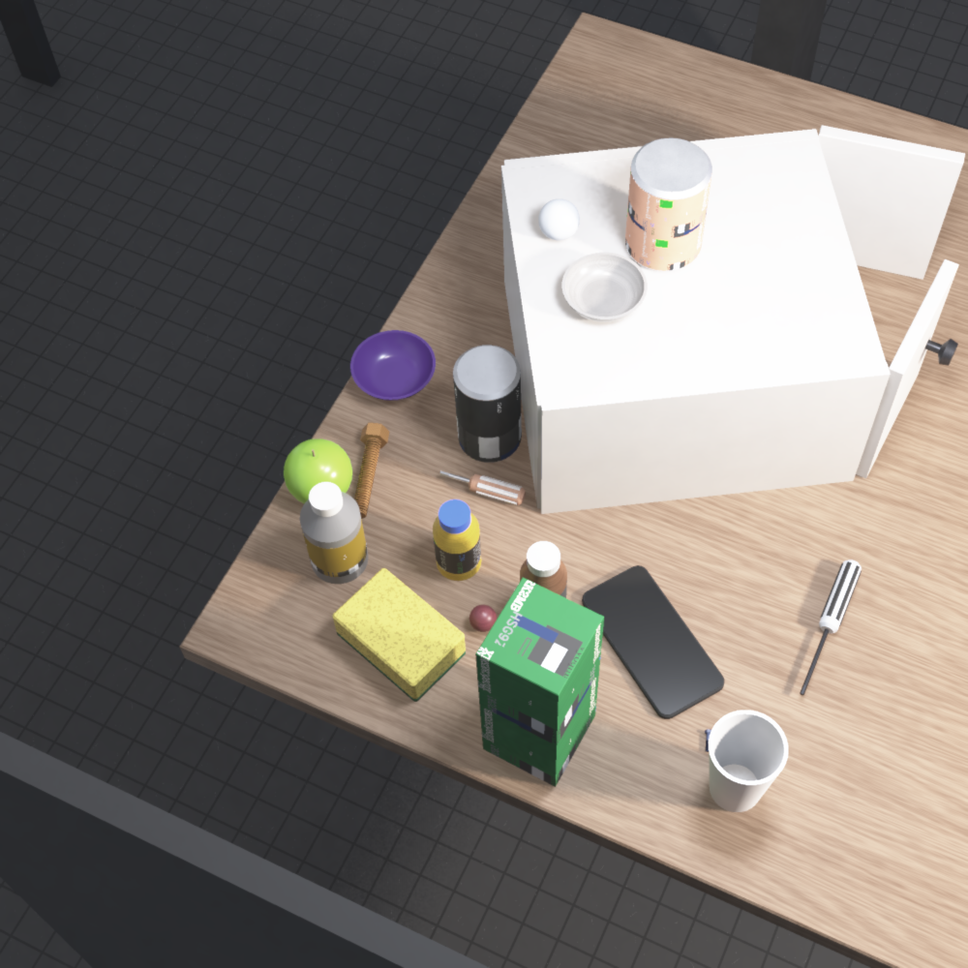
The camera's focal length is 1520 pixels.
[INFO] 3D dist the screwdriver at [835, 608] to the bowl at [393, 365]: 0.5 m
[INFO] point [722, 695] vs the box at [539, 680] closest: the box at [539, 680]
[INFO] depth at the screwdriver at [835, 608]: 1.4 m
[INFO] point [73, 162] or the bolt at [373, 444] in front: the bolt at [373, 444]
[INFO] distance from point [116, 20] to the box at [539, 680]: 2.5 m
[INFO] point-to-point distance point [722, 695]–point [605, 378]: 0.3 m
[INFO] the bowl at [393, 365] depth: 1.6 m
